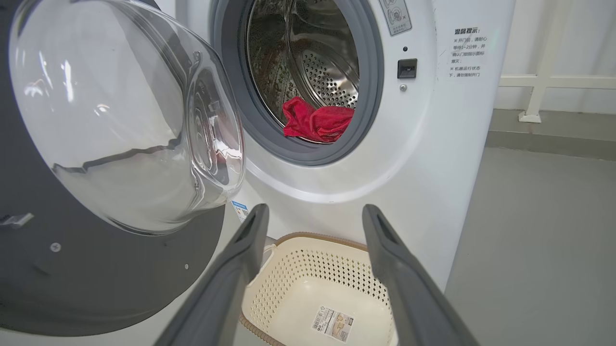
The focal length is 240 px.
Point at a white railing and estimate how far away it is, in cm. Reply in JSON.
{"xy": [542, 80], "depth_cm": 79.7}
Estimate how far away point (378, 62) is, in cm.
30.4
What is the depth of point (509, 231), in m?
0.599
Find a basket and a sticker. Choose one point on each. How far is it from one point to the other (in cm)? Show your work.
Basket: at (315, 303), depth ≈ 53.2 cm
Sticker: at (332, 323), depth ≈ 48.9 cm
Difference across the image ≈ 3.9 cm
Depth difference = 53.2 − 48.9 = 4.3 cm
Distance = √(difference across the image² + depth difference²) = √(3.9² + 4.3²) = 5.8 cm
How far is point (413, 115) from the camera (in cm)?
31.4
